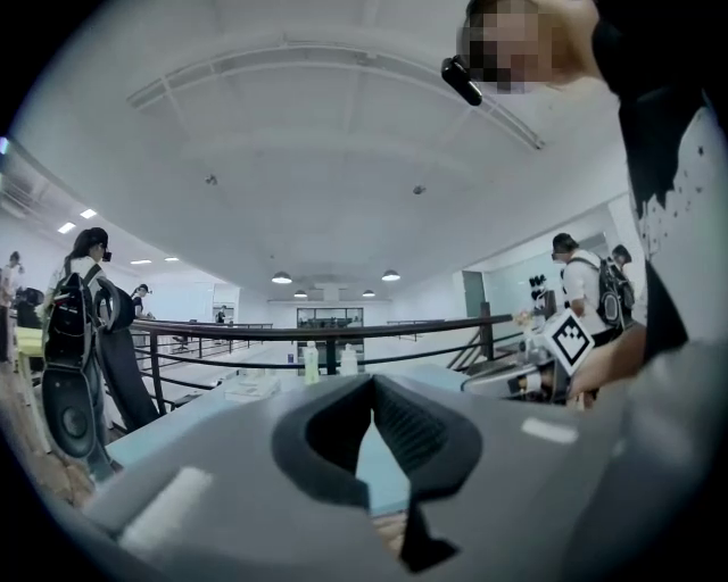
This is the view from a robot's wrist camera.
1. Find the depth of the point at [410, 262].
237.3 in
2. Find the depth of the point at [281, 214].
139.0 in
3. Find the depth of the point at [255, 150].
75.0 in
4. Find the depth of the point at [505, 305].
157.1 in
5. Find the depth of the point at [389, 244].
199.8 in
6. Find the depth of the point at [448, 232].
156.7 in
